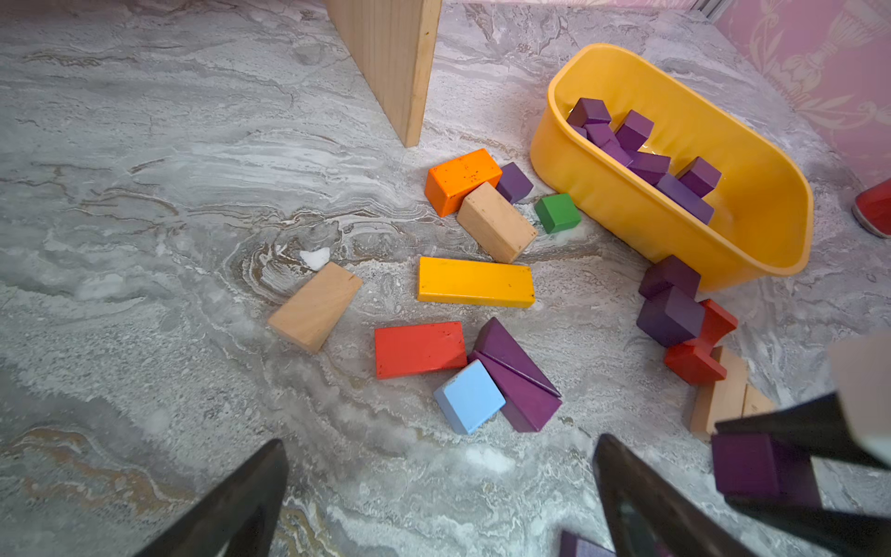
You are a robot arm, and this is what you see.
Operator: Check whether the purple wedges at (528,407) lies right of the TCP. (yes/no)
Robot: yes
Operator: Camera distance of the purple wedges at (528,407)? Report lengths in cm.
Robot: around 19.2 centimetres
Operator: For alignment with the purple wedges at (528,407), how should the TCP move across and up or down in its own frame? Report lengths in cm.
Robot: right: 5.3 centimetres; down: 6.7 centimetres
